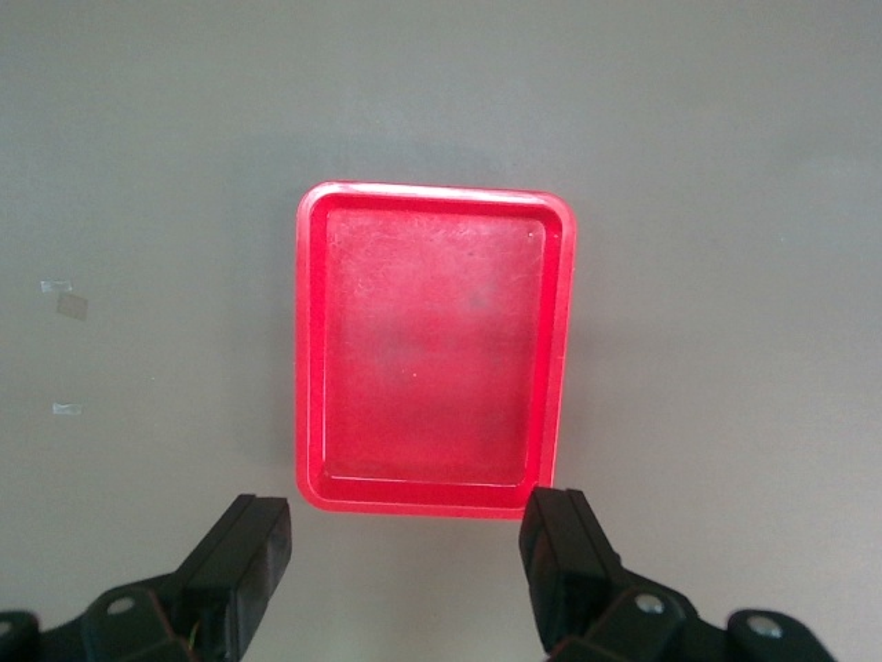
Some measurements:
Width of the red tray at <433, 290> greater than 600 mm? No
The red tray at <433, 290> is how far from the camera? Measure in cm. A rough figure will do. Approx. 54 cm
